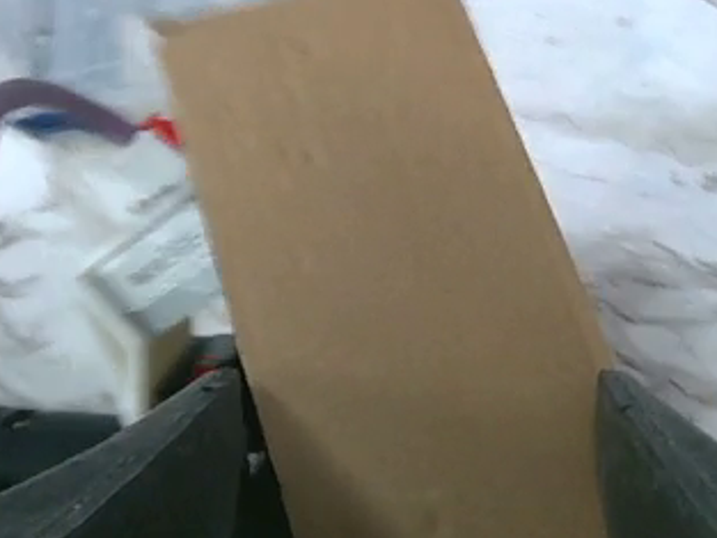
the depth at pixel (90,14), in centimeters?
approx. 44.0 cm
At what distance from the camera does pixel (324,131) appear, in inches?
approx. 6.4 in
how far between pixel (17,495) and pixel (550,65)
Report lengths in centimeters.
approx. 30.2 cm
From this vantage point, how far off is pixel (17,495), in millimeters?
approx. 97 mm
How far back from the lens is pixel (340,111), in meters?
approx. 0.162 m
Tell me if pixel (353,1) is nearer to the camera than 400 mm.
yes
